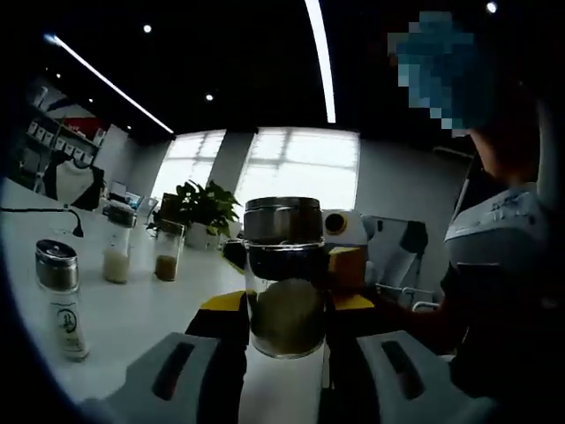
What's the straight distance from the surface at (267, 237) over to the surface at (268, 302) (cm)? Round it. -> 4
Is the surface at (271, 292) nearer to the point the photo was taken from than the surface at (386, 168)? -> yes
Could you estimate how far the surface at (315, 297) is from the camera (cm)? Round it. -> 9
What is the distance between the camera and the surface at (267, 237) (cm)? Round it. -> 9
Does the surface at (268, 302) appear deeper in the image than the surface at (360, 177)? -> no
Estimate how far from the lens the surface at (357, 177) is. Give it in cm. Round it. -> 236
